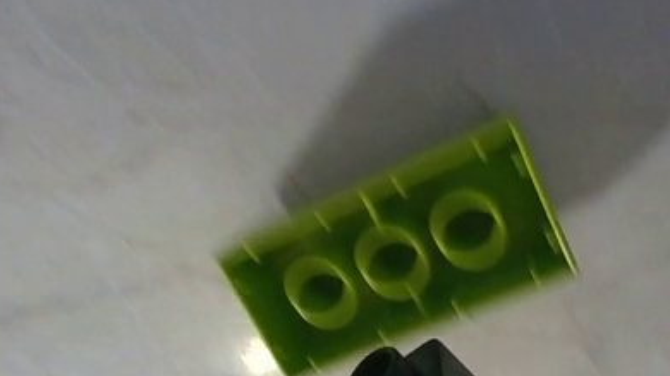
<question>I'm wondering whether the lime-green lego is less wide than 0.5 inches.</question>
<answer>no</answer>
<question>Range to the lime-green lego? Answer in inches. No need to be exact. Answer in a sentence.</question>
<answer>I'd say 5 inches.</answer>
